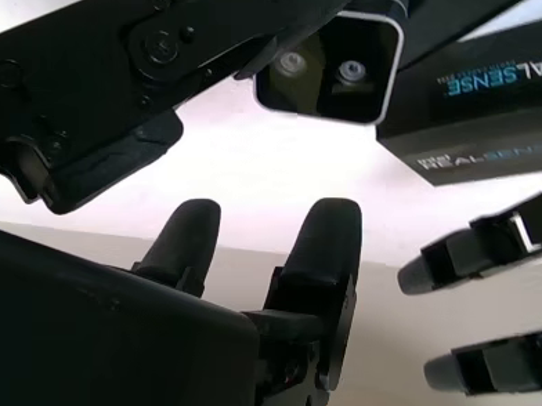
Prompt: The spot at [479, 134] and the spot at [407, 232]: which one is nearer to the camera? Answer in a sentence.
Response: Between the spot at [407, 232] and the spot at [479, 134], the nearer to the camera turns out to be the spot at [479, 134].

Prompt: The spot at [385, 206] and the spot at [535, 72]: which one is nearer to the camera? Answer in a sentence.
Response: Between the spot at [535, 72] and the spot at [385, 206], the nearer to the camera turns out to be the spot at [535, 72].

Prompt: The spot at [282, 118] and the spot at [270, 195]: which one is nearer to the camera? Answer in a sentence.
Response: Between the spot at [270, 195] and the spot at [282, 118], the nearer to the camera turns out to be the spot at [282, 118].

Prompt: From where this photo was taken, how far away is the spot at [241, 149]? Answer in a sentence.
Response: The camera sees the spot at [241, 149] at a depth of 37.4 centimeters.

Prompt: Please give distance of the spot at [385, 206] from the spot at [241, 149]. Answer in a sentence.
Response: The actual distance between the spot at [385, 206] and the spot at [241, 149] is close to 20.2 centimeters.

